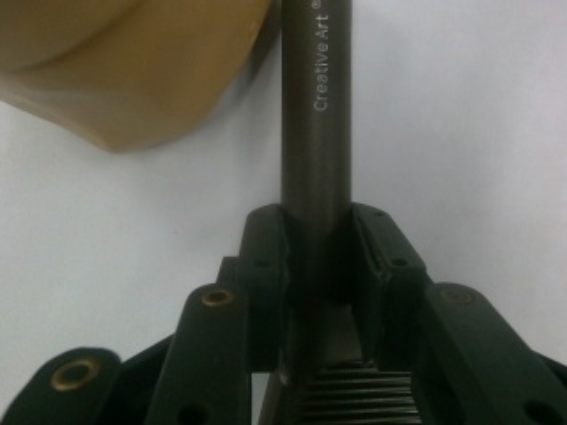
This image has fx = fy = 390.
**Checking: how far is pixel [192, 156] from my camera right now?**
114 mm.

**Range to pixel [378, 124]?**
118 mm.

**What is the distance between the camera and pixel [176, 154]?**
113 mm.

